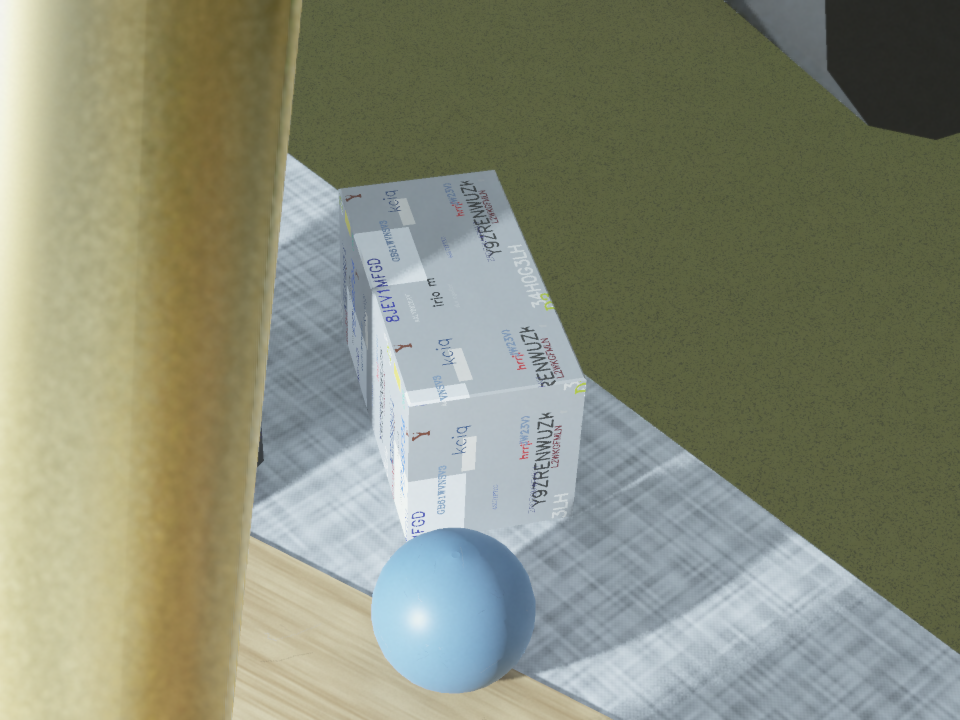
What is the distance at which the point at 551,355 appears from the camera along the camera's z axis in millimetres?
642

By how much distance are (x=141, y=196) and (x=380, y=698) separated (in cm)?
38.6

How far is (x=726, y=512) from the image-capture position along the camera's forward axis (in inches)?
27.09

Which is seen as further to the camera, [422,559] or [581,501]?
[581,501]

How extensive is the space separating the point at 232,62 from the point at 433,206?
45.6 centimetres

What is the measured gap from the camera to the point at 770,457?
5.455 ft

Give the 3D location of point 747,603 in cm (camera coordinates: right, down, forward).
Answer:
(9.9, 9.0, 65.4)

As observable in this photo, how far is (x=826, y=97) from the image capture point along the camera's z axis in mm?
2121

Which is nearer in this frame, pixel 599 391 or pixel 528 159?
pixel 599 391

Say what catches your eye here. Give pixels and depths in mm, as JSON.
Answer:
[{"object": "box", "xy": [458, 354], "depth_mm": 641}]

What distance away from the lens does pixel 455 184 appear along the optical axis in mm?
717

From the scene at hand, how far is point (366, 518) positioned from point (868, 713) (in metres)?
0.200

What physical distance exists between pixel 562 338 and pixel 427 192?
10.1 cm

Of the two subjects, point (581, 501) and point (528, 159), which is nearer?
point (581, 501)

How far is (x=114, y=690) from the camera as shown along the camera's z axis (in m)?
0.323

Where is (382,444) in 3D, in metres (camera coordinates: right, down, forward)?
(-0.038, 0.033, 0.694)

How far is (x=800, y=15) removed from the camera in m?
0.271

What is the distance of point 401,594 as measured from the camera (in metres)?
0.587
